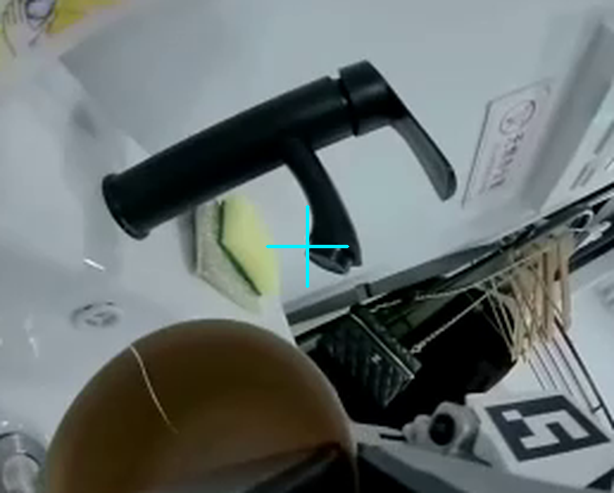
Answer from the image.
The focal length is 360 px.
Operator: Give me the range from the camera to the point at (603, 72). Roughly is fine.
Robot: 37 centimetres
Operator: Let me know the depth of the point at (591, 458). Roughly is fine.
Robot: 12 centimetres
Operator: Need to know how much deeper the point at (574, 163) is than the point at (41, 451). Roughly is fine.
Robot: 33 centimetres
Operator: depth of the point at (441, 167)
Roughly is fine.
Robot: 18 centimetres
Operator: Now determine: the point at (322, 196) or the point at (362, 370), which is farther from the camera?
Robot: the point at (362, 370)
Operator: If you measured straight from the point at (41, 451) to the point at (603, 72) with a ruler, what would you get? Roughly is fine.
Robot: 72 centimetres
